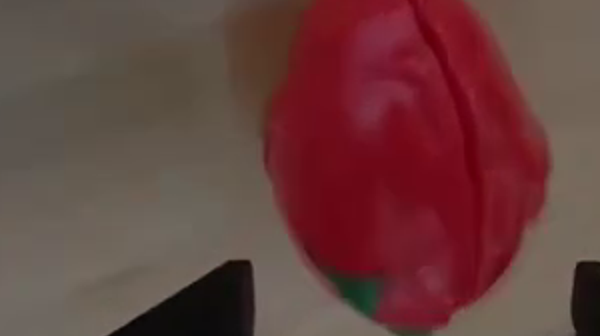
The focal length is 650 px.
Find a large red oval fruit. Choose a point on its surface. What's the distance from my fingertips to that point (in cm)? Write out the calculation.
Where the fingertips would meet: at (416, 298), depth ≈ 11.0 cm
Large red oval fruit: at (407, 161), depth ≈ 9.3 cm
Forward = object depth - fingertip depth = 9.3 - 11.0 = -1.7 cm
Right of the fingertips ≈ -0.3 cm
Down from the fingertips ≈ -2.2 cm
Distance = sqrt(forward^2 + right^2 + down^2) = sqrt((-1.7)^2 + (-0.3)^2 + (-2.2)^2) = 2.8 cm
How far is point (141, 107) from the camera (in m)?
0.12
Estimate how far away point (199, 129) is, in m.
0.13
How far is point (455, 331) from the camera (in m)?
0.20
